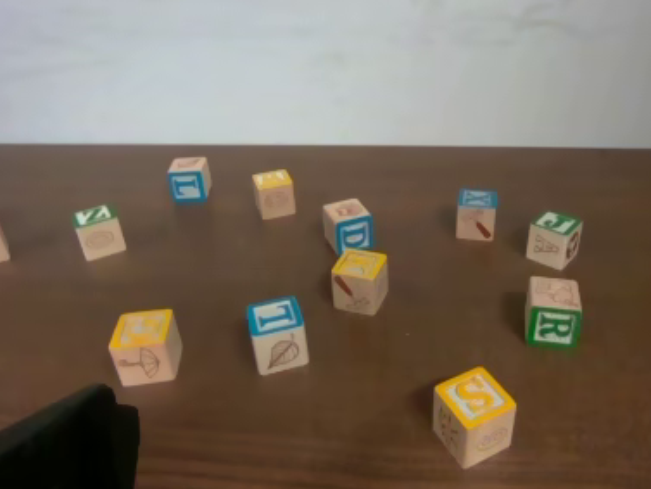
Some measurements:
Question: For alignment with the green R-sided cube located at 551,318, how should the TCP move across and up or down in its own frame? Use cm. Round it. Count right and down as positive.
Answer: +9, +13

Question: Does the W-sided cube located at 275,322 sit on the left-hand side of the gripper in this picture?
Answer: yes

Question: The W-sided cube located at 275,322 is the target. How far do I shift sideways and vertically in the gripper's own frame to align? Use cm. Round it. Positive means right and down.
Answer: -7, +12

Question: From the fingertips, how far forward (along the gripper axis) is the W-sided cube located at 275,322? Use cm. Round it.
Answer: 19

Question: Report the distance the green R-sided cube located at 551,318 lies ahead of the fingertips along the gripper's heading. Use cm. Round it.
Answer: 21

